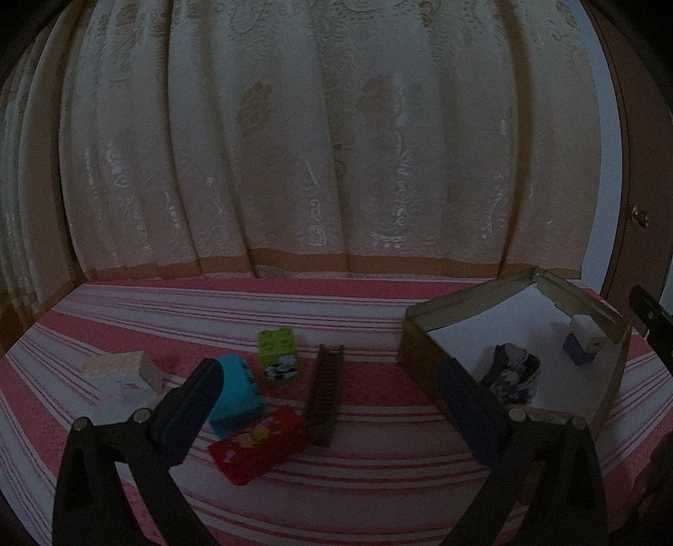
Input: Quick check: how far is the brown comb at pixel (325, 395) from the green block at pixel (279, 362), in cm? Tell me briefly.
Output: Around 4.5 cm, point to point.
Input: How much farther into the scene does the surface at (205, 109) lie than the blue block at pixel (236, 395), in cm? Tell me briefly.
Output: 10.0 cm behind.
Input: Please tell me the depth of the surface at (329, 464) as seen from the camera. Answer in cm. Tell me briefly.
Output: Roughly 14.3 cm.
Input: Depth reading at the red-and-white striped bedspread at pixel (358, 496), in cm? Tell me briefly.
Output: Looks like 12.1 cm.
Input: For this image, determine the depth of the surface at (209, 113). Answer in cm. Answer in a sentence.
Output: Its depth is about 26.9 cm.
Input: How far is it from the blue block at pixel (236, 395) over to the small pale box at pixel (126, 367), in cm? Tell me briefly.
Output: Looks like 10.6 cm.
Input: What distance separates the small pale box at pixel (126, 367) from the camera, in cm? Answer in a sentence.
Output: It's roughly 16.0 cm from the lens.
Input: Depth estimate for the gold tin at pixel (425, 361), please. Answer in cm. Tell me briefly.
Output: Close to 18.9 cm.
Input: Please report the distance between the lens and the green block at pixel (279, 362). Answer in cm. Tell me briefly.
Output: 19.7 cm from the camera.
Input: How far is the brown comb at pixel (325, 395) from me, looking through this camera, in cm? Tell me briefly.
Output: Roughly 18.5 cm.
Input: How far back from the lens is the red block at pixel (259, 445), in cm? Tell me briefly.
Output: 12.7 cm.
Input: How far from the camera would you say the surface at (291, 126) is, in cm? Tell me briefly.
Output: Around 28.0 cm.
